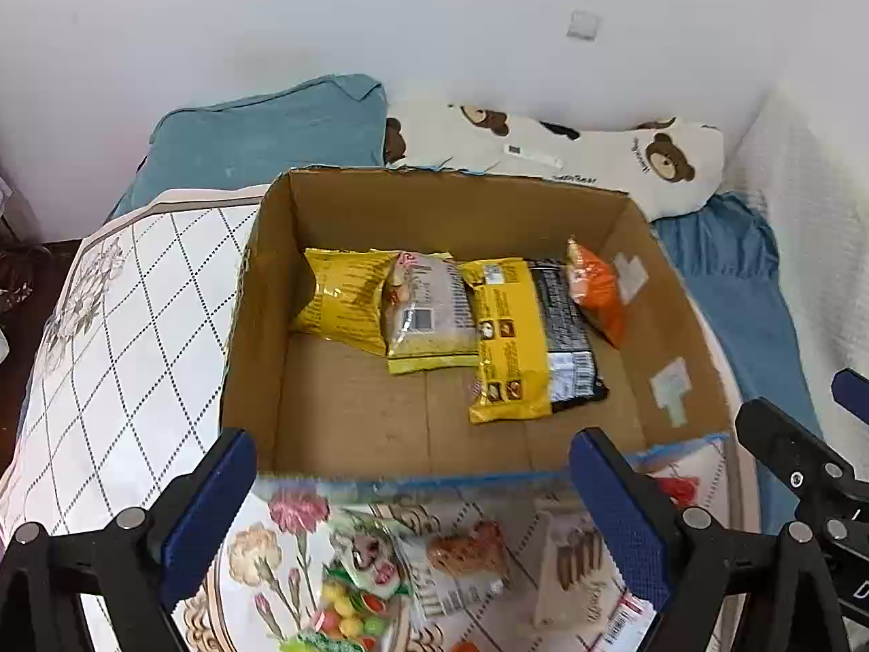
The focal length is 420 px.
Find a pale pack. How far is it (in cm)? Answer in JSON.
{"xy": [428, 313], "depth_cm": 33.3}
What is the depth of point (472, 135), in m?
1.231
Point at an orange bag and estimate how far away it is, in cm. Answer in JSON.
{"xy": [595, 293], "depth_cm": 34.6}
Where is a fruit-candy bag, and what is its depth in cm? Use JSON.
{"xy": [347, 605], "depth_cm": 24.6}
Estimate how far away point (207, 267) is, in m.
0.382
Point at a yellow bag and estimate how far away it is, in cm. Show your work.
Position in the image: (339, 300)
Edges: (339, 341), (350, 251)
Size in the image = sqrt((350 - 339)^2 + (341 - 251)^2) = 91 px
Real size ≈ 7.6 cm
Depth = focal length * real size / size in the image = 420 * 7.6 / 91 = 35.1 cm
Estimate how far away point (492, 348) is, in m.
0.325
